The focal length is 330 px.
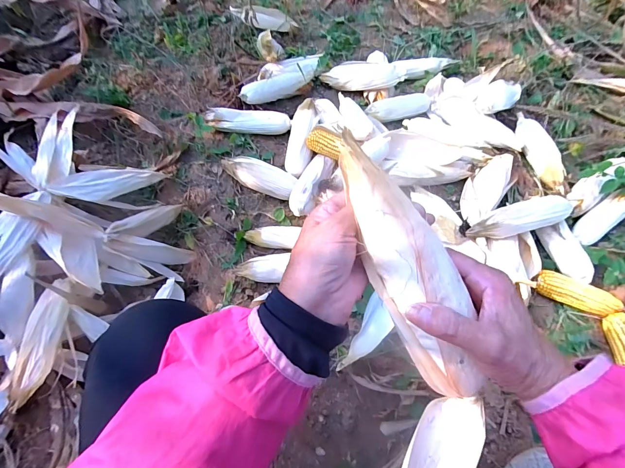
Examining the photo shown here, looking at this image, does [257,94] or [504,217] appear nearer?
[504,217]

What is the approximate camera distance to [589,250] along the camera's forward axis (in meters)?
0.678

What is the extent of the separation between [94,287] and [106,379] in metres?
0.388

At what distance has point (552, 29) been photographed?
103.8 cm

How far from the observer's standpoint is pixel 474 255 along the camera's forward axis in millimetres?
660

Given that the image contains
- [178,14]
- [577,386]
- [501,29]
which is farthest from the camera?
[178,14]

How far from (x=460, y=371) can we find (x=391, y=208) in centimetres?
13.8

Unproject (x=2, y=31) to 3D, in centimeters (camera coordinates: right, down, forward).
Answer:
(-101.1, -66.1, 108.2)

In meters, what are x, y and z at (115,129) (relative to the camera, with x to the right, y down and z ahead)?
(-0.573, -0.303, 0.966)

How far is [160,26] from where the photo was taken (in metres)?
1.144

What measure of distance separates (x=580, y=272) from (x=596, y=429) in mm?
594

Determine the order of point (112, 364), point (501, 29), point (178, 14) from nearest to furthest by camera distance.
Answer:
point (112, 364)
point (501, 29)
point (178, 14)

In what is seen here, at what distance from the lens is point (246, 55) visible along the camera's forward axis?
1.037 m

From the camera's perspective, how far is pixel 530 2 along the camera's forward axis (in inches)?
44.03

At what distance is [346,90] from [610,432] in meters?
0.925

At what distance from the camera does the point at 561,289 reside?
2.113 feet

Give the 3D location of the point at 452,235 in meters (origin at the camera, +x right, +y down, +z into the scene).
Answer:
(0.285, 0.003, 0.676)

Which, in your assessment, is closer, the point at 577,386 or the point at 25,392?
the point at 577,386

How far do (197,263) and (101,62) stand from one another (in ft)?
2.715

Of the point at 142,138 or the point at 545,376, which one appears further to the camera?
the point at 142,138

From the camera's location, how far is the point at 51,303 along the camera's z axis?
0.586 metres

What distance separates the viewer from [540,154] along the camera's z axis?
2.562 ft

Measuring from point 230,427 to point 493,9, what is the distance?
1438mm
